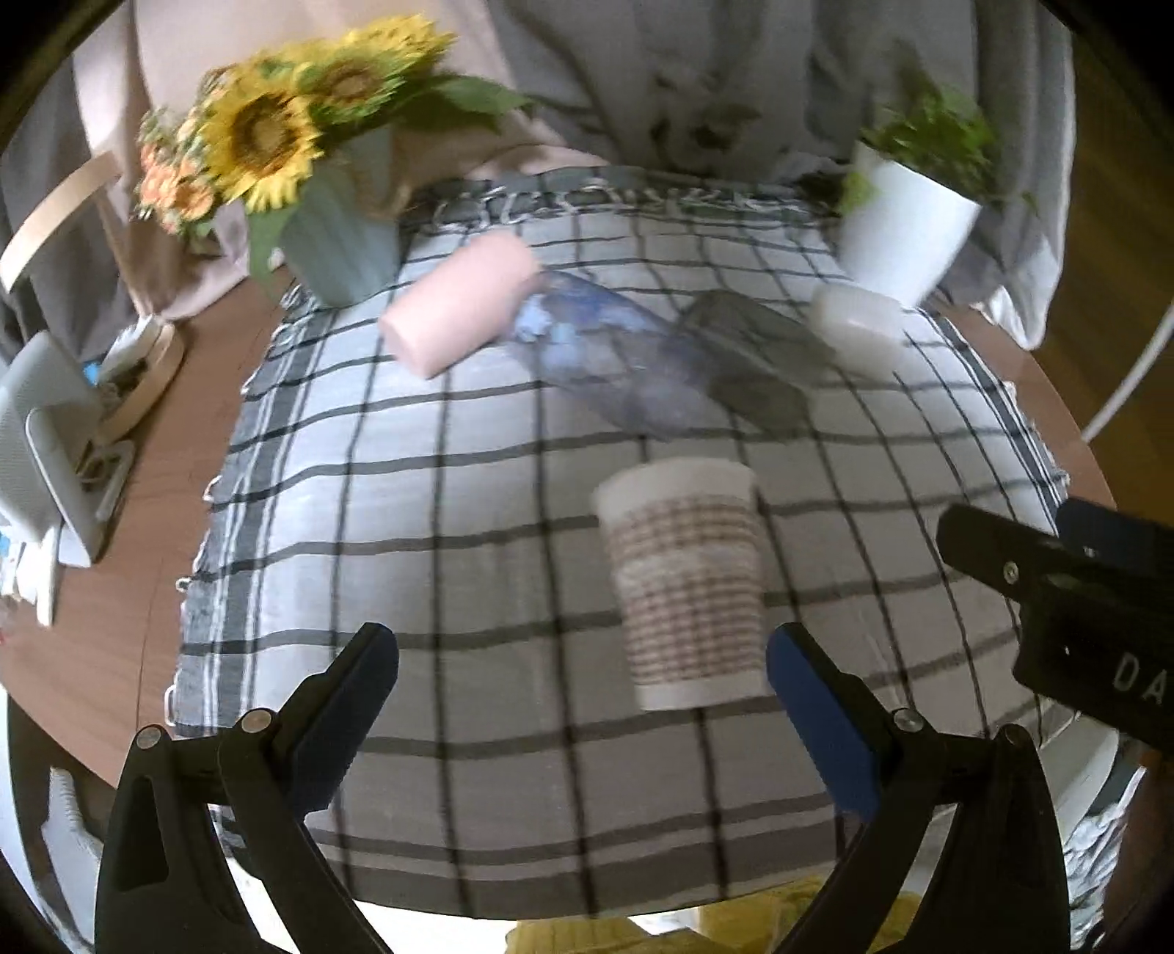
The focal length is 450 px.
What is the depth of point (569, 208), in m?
0.41
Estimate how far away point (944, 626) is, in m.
0.19
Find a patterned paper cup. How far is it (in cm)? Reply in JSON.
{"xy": [679, 525], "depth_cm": 16.5}
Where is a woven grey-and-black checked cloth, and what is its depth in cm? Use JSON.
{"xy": [511, 783], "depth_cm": 17.0}
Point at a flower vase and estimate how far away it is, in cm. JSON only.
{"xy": [340, 243], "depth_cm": 29.6}
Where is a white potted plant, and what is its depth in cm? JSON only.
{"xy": [894, 210], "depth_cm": 27.3}
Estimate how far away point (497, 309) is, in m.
0.28
